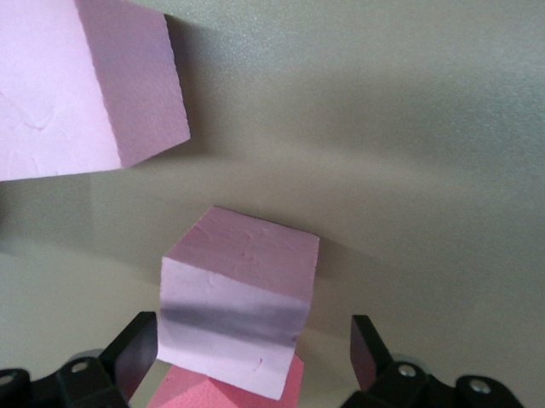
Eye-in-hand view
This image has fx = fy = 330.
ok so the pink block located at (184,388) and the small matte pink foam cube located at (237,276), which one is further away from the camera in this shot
Between the pink block located at (184,388) and the small matte pink foam cube located at (237,276), the more distant from the lens is the pink block.
